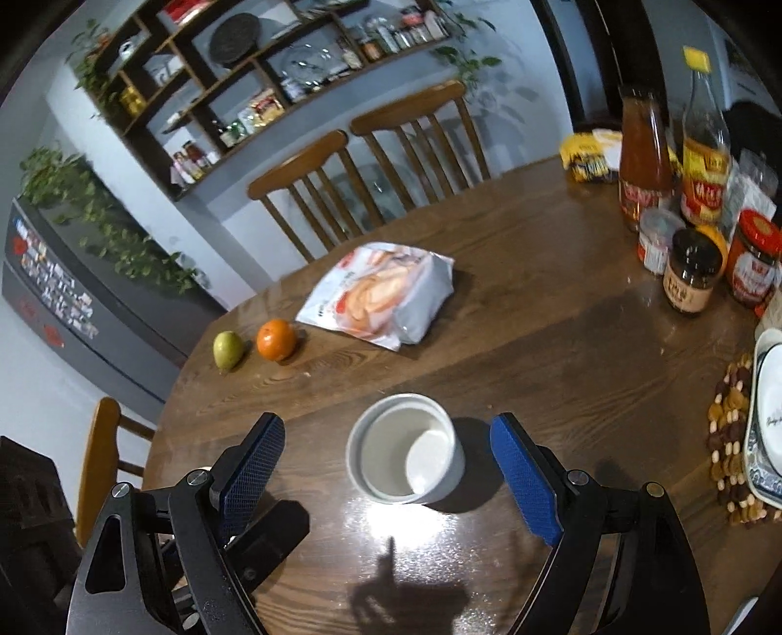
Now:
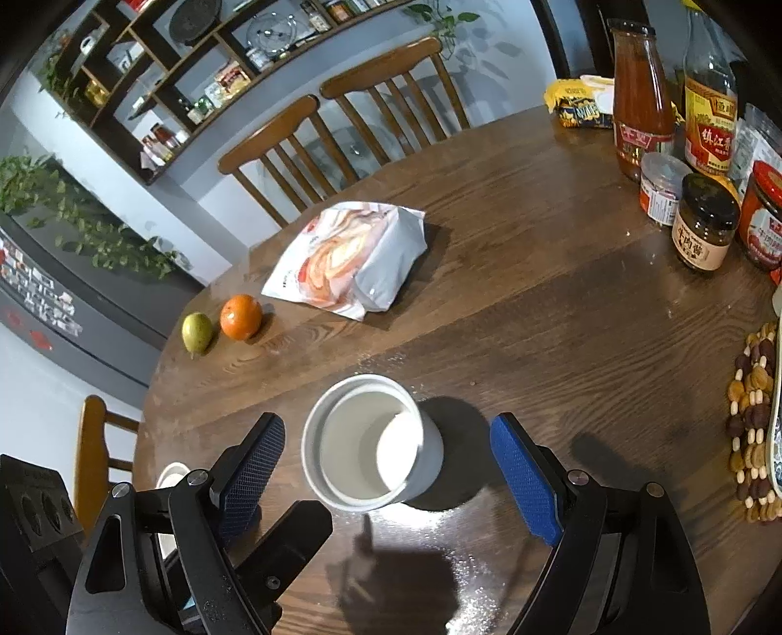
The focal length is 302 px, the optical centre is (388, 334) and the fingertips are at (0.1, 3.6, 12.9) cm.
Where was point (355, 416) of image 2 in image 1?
[392, 430]
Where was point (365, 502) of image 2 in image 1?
[394, 497]
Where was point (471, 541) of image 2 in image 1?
[481, 541]
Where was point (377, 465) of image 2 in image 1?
[405, 473]
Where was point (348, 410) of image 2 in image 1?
[387, 424]
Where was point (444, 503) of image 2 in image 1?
[461, 507]
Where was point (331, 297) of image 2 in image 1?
[368, 328]
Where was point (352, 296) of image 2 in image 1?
[390, 329]
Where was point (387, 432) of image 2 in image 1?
[416, 445]
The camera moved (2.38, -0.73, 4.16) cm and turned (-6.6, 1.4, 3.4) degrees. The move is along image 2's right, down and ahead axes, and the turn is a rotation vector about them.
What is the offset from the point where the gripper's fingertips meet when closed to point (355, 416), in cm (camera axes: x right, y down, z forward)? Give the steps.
Match in image 1: (392, 430)
Lens distortion: small
Without the rotation = (392, 430) rotated by (6.6, -1.4, -3.4) degrees = (389, 393)
Disparity in x = 389 − 355 = 34 px
Pixels from centre = 389 − 388 = 1 px
Depth = (focal length × move right − pixels from centre × move ahead) / disparity = (302 × 2.38 − 1 × 4.16) / 34 = (718.76 − 4.16) / 34 = 714.6 / 34 = 21.0 cm
Right of the camera ≈ -2.4 cm
Down from the camera ≈ 5.9 cm
From the fingertips = (right, down, depth) − fingertips = (-2.4, 5.9, 21.0) − (0.1, 3.6, 12.9) = (-2.5, 2.3, 8.1) cm
Between the fingers? no
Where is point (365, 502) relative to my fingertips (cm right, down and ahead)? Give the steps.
Match in image 1: (394, 497)
Lens distortion: significant, but it mostly cancels in the depth
Without the rotation = (394, 497) rotated by (6.6, -1.4, -3.4) degrees = (395, 454)
Disparity in y = 454 − 502 = -48 px
Pixels from centre = 454 − 334 = 120 px
Depth = (focal length × move down − pixels from centre × move ahead) / disparity = (302 × (-0.73) − 120 × 4.16) / (-48) = (-220.46 − 499.2) / (-48) = -719.66 / (-48) = 15.0 cm
Right of the camera ≈ -1.3 cm
Down from the camera ≈ 9.4 cm
From the fingertips = (right, down, depth) − fingertips = (-1.3, 9.4, 15.0) − (0.1, 3.6, 12.9) = (-1.4, 5.8, 2.1) cm
Between the fingers? no
